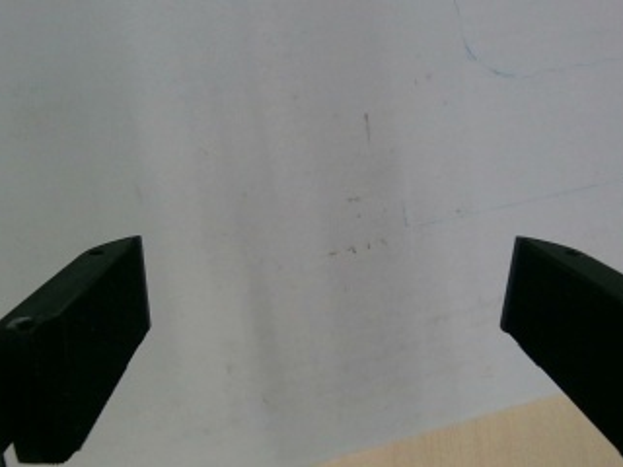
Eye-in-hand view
<question>Quick one: the point at x=620, y=203 or the point at x=197, y=53, which is farther out from the camera?</question>
<answer>point at x=620, y=203</answer>
<question>Quick one: the point at x=359, y=220 or the point at x=0, y=386, which is farther out from the camera?</question>
<answer>point at x=359, y=220</answer>
<question>Quick one: the point at x=620, y=440 or the point at x=318, y=411, which is farther out from the camera?</question>
<answer>point at x=318, y=411</answer>
